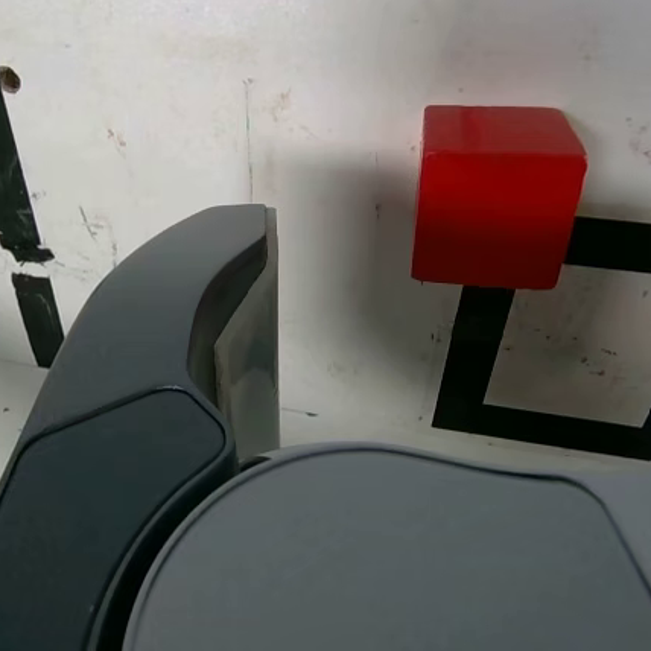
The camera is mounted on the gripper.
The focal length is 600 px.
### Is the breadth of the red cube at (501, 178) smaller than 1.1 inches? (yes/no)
no

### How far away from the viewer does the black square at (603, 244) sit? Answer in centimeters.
18.9

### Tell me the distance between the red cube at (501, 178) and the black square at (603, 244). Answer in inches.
2.7

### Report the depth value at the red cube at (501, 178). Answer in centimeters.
14.6

